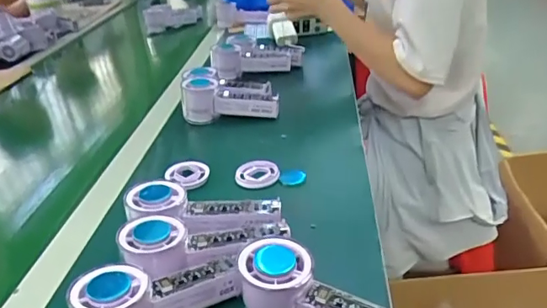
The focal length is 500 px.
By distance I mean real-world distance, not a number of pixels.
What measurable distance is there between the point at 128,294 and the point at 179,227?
8.4cm

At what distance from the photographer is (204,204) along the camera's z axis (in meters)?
0.492

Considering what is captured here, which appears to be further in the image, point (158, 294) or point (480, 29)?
point (480, 29)

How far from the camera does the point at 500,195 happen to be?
1.024 meters

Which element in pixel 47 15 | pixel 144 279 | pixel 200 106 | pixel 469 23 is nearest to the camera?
pixel 144 279

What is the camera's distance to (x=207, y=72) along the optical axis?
78.9 cm

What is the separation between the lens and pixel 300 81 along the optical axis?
0.924 m

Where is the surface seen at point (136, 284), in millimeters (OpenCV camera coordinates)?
(-103, 98, 377)

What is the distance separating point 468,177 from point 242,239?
2.279 feet

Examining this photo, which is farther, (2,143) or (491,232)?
(2,143)

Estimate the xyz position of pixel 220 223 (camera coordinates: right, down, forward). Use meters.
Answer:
(-0.051, 0.067, 0.485)

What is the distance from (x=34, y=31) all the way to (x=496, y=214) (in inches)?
45.19

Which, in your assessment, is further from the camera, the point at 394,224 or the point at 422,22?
the point at 394,224

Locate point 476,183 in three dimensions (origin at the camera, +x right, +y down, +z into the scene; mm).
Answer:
(409, 60, 1011)

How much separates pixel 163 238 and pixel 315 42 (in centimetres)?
76.0

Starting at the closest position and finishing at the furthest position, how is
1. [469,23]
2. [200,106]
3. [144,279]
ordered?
[144,279]
[200,106]
[469,23]

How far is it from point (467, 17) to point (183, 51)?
828 mm

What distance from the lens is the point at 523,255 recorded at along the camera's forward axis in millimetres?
1234

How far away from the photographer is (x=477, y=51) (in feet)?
3.180

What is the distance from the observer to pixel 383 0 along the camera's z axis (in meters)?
0.903

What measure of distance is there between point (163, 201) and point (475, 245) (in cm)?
76.1

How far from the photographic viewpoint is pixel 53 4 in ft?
4.797

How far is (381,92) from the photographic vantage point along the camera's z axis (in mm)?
917
